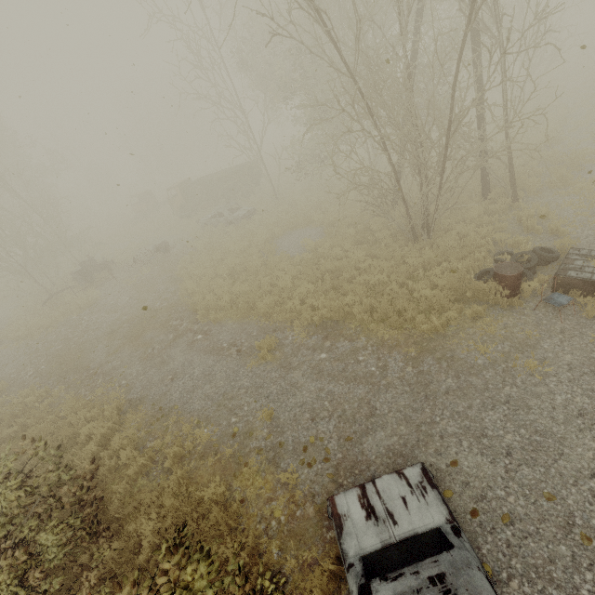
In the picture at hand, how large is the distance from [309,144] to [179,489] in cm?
1720

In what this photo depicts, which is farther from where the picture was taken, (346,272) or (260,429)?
(346,272)

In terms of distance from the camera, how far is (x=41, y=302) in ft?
61.7

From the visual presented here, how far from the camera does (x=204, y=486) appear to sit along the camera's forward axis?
618 cm

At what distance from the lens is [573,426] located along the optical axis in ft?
16.0

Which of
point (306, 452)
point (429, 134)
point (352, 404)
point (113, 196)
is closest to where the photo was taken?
point (306, 452)

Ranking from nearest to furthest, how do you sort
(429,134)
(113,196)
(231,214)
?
(429,134)
(231,214)
(113,196)

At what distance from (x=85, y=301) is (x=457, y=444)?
1861 cm

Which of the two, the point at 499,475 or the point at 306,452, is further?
the point at 306,452

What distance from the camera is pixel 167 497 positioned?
18.7ft

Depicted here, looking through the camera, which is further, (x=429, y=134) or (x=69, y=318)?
(x=69, y=318)

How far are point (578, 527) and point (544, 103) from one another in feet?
80.0

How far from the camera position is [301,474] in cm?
578

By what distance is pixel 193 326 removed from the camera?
450 inches

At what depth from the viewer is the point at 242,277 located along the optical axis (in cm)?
1258

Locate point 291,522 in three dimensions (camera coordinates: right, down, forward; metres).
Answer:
(-0.11, 3.91, 5.19)

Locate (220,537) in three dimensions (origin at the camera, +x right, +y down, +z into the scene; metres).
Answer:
(-1.36, 4.25, 5.27)

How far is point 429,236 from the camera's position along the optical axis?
1046cm

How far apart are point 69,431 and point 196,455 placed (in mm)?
4083

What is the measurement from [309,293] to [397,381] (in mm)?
4619
